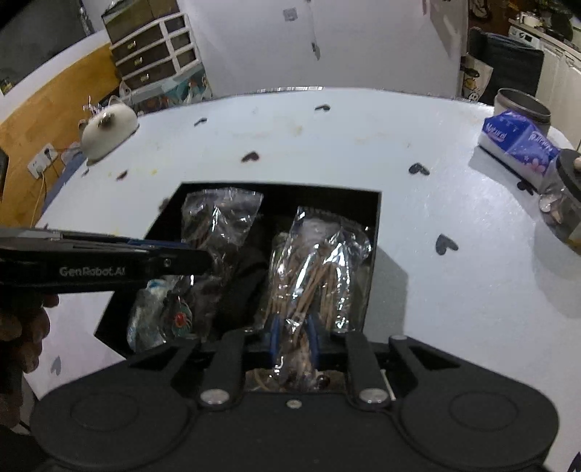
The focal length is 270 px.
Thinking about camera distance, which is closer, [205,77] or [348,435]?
[348,435]

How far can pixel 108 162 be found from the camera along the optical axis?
1.676 ft

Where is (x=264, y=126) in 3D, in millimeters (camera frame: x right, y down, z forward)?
(-55, -216, 427)

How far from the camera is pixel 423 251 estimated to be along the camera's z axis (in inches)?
9.36

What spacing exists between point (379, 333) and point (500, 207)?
8.40 inches

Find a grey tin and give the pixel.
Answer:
[523,105]

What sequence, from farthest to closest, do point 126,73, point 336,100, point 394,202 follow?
point 126,73
point 336,100
point 394,202

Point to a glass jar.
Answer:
[566, 207]

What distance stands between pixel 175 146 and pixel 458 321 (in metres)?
0.526

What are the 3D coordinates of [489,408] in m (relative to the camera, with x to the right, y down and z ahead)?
(0.044, 0.036, 0.042)

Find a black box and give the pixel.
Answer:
[283, 187]

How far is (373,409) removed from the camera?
0.051 meters

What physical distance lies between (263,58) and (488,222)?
1.139 m

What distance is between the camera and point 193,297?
186 mm

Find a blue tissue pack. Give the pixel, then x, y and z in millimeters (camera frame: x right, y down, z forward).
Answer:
(515, 142), at (290, -145, 246)

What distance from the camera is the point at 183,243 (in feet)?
0.660

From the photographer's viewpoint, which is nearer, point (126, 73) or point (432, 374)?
point (432, 374)

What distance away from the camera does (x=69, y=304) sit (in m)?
0.282

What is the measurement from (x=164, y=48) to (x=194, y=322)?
3.788ft

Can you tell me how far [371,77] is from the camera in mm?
907

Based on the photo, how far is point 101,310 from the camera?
266 mm
